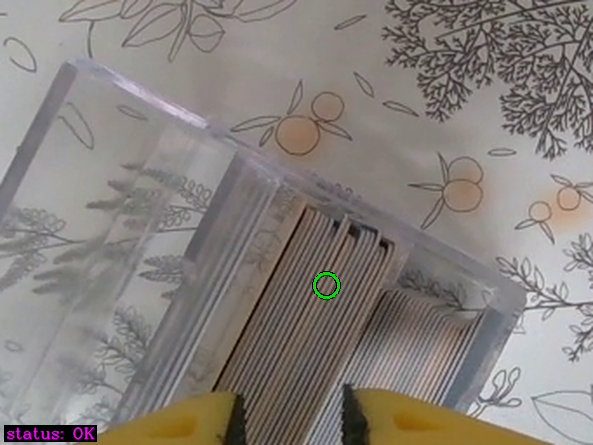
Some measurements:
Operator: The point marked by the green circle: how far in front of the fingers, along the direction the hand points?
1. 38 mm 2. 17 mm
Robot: 1
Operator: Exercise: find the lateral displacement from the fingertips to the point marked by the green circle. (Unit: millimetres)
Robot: right 7 mm
